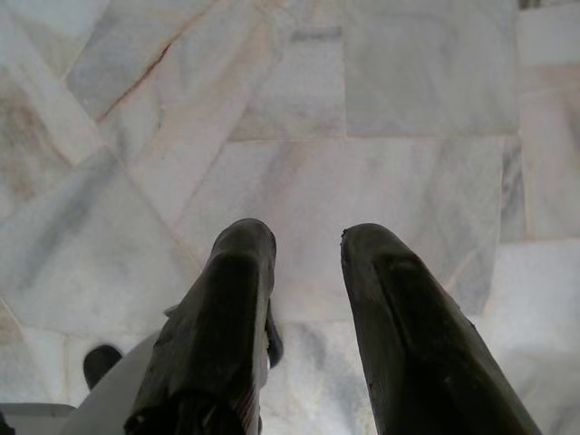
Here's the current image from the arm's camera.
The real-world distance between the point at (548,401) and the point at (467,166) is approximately 438 mm.
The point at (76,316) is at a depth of 648 mm.
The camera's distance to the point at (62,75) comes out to 674 mm.
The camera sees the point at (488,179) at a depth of 655 mm.
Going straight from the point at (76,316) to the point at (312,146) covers 519 mm.
